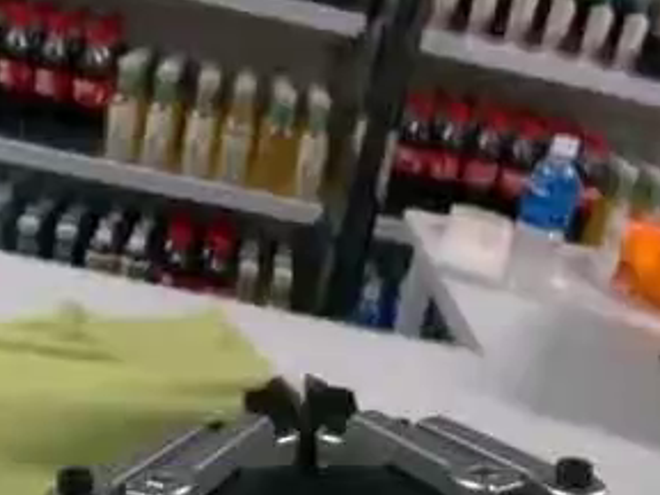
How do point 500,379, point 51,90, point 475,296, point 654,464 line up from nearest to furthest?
point 654,464 < point 500,379 < point 475,296 < point 51,90

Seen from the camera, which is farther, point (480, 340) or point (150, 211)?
point (150, 211)

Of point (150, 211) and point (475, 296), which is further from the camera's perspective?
point (150, 211)

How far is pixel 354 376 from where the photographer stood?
2.122 ft

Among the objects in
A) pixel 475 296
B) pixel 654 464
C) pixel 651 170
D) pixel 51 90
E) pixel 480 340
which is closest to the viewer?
pixel 654 464

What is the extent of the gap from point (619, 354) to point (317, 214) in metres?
0.69

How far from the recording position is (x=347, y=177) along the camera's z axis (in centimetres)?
134.2

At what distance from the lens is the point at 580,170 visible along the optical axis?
150.0cm

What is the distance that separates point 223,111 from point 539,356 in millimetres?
831

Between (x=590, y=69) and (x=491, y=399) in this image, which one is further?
(x=590, y=69)

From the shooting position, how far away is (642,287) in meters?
1.08

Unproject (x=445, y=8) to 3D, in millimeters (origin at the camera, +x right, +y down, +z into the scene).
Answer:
(210, -439, 1404)

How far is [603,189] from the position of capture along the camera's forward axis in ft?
4.96

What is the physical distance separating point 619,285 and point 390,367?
1.978ft

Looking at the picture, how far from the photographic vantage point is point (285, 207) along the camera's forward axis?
1.42 m

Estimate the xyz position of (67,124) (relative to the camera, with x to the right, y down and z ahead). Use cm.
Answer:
(-49.8, -23.2, 140.7)

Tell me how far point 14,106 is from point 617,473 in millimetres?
1209

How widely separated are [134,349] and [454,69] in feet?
4.00

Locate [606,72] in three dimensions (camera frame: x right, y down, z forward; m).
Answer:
(0.504, -0.322, 1.421)

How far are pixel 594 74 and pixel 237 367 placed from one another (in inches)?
42.58

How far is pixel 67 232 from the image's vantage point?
1435mm

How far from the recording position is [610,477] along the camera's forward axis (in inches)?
23.19

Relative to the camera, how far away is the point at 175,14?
5.363 feet
